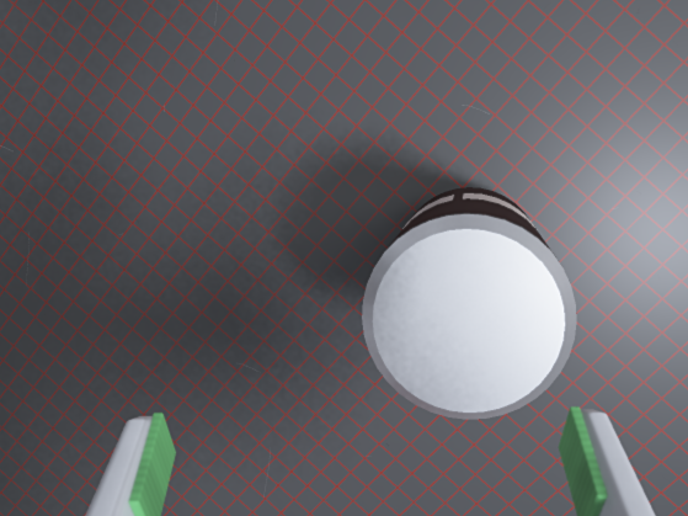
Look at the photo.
[request] Q: distance between the point at (446,260) and the can located at (469,308) (mm)? Format: JSON
[reply] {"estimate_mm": 16}
[request] How far is the can located at (469,308) from where the picture was taken (mm)? Format: JSON
[reply] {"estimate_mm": 201}
[request] what depth is the point at (446,260) at
Measure in mm. Format: JSON
[reply] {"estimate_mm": 200}
[request] camera to the point at (569,78) distance pls
Measure in mm. Format: JSON
[reply] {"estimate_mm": 297}
[request] Is the point at (152,126) farther from the camera than the point at (662,81), or is it the other way around? Format: JSON
[reply] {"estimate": "point at (152,126)"}
[request] Say the depth of the point at (520,111). Measure in mm. Format: JSON
[reply] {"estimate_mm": 304}
